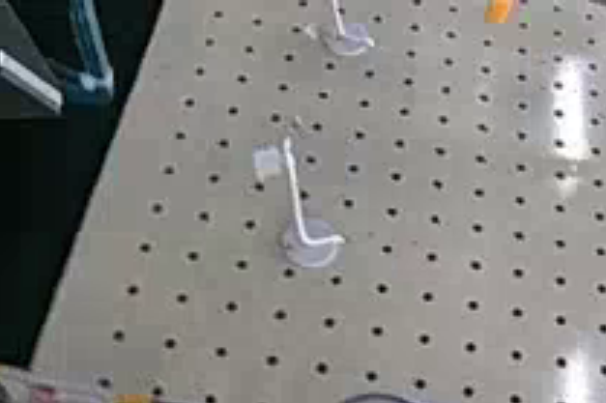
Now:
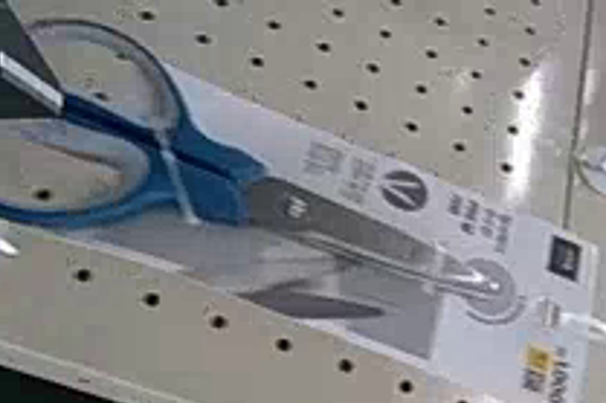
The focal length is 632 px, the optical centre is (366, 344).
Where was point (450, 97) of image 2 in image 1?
[584, 282]
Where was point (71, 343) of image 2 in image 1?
out of view
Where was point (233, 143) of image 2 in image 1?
out of view
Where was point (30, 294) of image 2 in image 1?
out of view
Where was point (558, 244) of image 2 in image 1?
out of view
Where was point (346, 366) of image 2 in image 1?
out of view
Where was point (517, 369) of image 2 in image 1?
out of view
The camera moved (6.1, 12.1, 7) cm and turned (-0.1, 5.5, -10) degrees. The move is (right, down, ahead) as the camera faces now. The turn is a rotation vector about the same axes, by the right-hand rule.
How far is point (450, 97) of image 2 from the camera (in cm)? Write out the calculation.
Match in image 1: (584, 282)
Lens distortion: small
Without the rotation = (584, 282) rotated by (0.1, -5.5, 10) degrees = (526, 315)
Parallax in y = 315 - 97 = 218 px
Pixels from centre = 315 - 344 = -29 px
Depth = (focal length × move down - pixels from centre × move ahead) / parallax = (632 × 12.1 - (-29) × 7) / 218 = (7647.2 - (-203)) / 218 = 7850.2 / 218 = 36.0 cm
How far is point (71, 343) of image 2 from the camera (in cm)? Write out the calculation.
Match in image 1: out of view, so can't triangulate
Depth ≈ 24.9 cm
